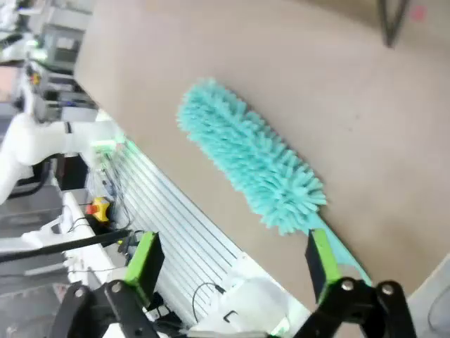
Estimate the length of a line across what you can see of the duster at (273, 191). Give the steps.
True size ≈ 10.5 cm
Endpoints: (252, 211), (306, 163)
Apparent size = √((306 − 252)² + (211 − 163)²) = 72 px
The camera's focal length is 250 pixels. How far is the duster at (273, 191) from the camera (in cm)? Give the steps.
Depth = focal length × true size ÷ apparent size = 250 × 10.5 ÷ 72 = 36.5 cm
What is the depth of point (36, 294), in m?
2.069
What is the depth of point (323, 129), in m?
0.334
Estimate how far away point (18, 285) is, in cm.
197.5
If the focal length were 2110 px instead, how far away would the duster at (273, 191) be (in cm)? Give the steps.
Depth = focal length × true size ÷ apparent size = 2110 × 10.5 ÷ 72 = 307.7 cm
